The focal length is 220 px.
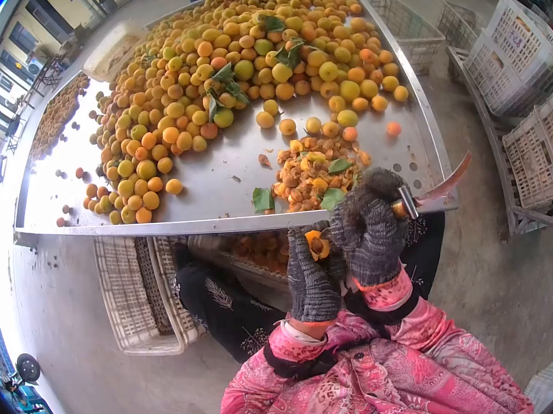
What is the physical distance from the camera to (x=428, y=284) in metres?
0.381

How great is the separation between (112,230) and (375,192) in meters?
0.554

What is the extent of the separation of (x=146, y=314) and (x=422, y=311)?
99.4cm

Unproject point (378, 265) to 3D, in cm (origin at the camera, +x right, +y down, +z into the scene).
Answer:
(10.8, 6.4, 21.5)

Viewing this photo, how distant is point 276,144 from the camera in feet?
1.633

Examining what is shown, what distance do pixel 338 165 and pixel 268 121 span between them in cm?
18.2

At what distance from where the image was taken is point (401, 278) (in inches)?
9.05

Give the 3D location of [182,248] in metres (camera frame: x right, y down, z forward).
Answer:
(-0.262, 0.117, 0.575)

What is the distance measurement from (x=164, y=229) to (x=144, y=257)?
2.063 feet

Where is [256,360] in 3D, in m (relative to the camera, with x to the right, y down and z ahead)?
(-0.031, 0.227, 0.271)

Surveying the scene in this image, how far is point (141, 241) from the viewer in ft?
2.911

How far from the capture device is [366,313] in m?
0.280

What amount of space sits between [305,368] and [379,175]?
0.293m

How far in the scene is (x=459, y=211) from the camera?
69.2 cm

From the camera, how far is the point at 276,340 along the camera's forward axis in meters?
0.266

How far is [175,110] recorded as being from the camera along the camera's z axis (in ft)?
1.484

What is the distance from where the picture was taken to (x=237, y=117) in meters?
0.515

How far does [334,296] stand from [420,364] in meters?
0.156
